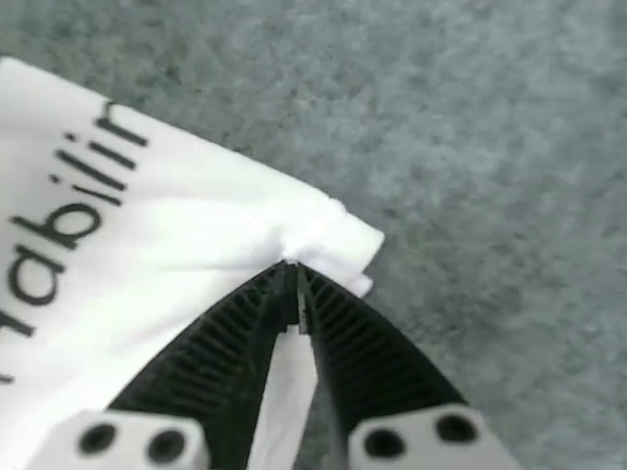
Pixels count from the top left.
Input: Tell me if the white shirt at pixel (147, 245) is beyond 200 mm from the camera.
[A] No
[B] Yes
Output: A
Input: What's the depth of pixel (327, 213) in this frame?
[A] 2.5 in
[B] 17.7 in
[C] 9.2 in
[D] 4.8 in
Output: D
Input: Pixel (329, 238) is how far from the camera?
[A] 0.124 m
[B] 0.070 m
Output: A
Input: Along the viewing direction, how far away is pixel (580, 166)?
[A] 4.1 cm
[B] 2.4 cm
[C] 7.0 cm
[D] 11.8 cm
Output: D
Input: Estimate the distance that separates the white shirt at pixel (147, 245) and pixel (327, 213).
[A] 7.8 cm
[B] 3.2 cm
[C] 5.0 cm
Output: C
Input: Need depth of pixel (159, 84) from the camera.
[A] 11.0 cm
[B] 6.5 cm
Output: A
